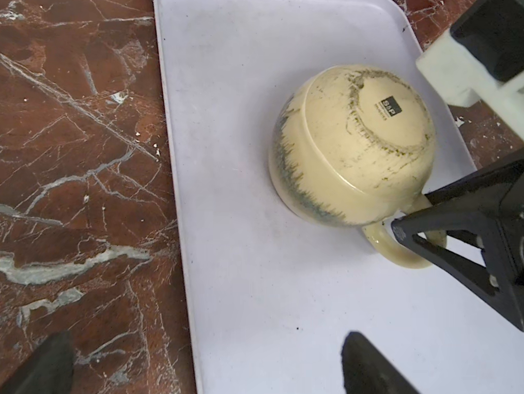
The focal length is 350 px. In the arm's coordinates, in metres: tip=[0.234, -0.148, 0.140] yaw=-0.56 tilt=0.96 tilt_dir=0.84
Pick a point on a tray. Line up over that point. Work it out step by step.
Tray: pixel (232, 72)
Where the gripper would land: (153, 352)
Error right in the image ~ 0.054 m
Error up in the image ~ 0.200 m
Image right, in the arm's axes = (cos(yaw), sin(yaw)) = (cos(-0.56), sin(-0.56)) = (0.847, -0.531)
Image up, in the arm's axes = (-sin(yaw), cos(yaw)) = (0.531, 0.847)
Move = error right * image right + error up * image up = 0.054 * (0.847, -0.531) + 0.200 * (0.531, 0.847) = (0.152, 0.141) m
Goal = tip + move = (0.234, -0.148) + (0.152, 0.141) = (0.386, -0.007) m
Length of the move = sqrt(0.152**2 + 0.141**2) = 0.207 m
Lined up before moving (within 0.02 m)? 0.207 >= 0.02, so no
